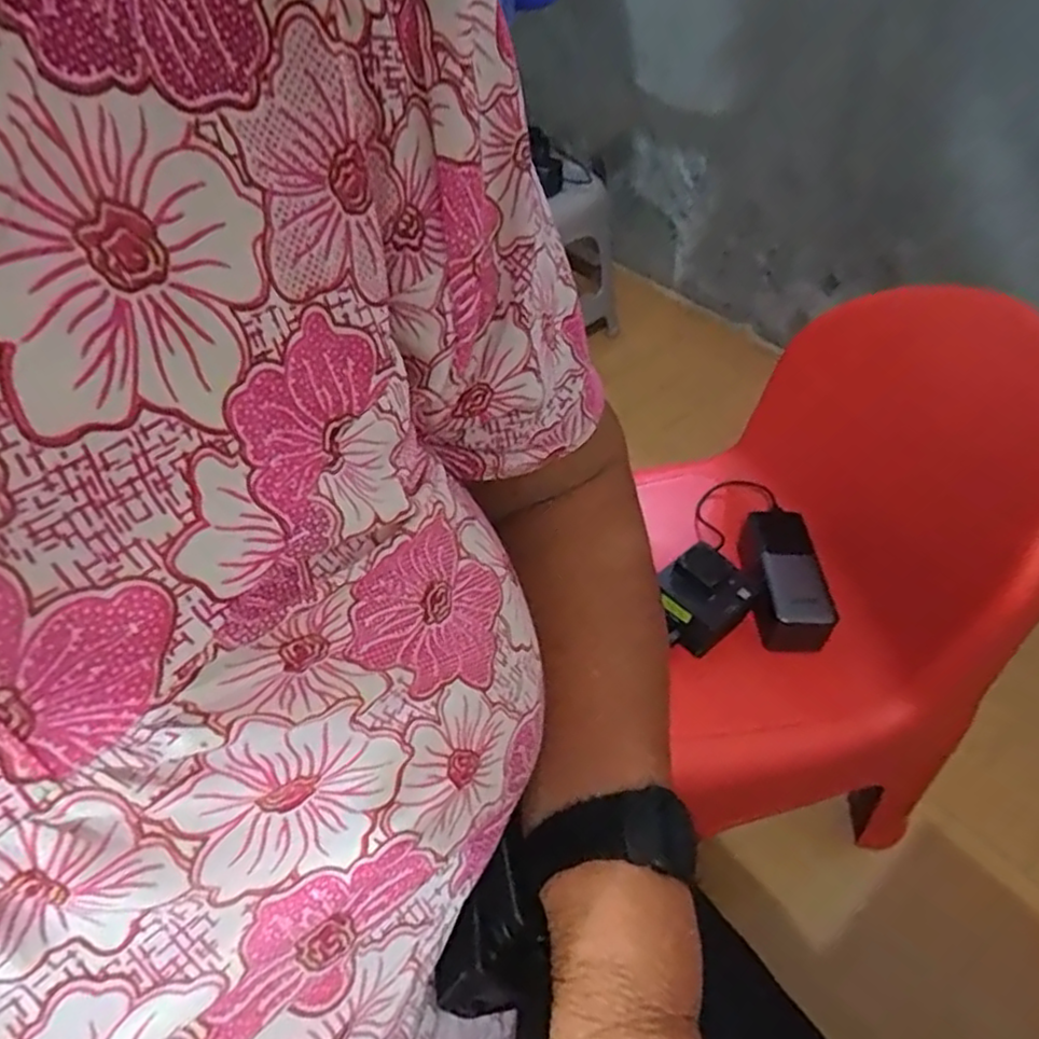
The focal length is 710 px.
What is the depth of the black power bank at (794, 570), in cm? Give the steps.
Edges: (773, 506), (809, 652)
True size ≈ 14.0 cm
Apparent size = √((809 - 773)² + (652 - 506)²) = 150 px
Distance from the camera = focal length × true size / apparent size = 710 × 14.0 / 150 = 66.3 cm
